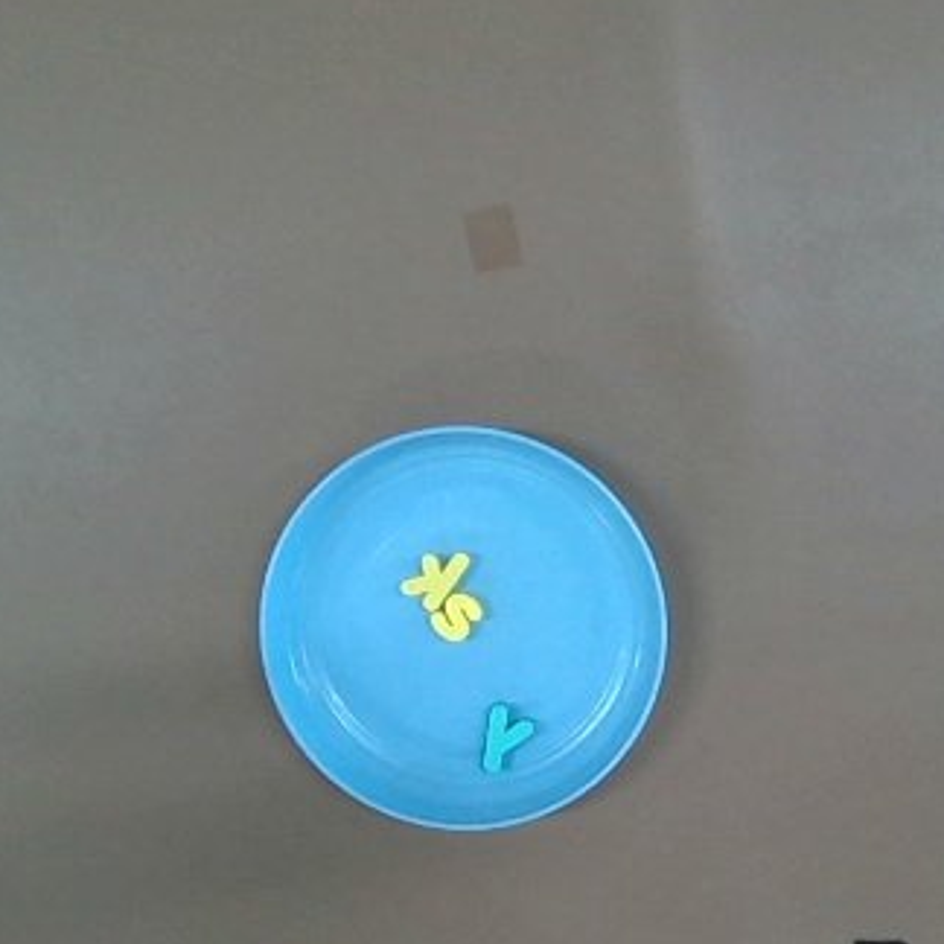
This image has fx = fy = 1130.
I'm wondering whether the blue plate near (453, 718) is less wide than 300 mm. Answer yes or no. yes
